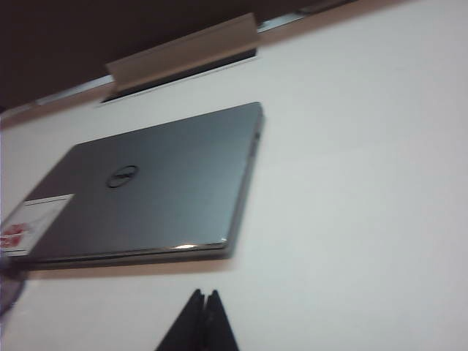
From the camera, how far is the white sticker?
39.2cm

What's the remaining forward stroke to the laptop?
22.1cm

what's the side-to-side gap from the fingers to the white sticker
Left: 24.4cm

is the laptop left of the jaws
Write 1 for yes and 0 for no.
1

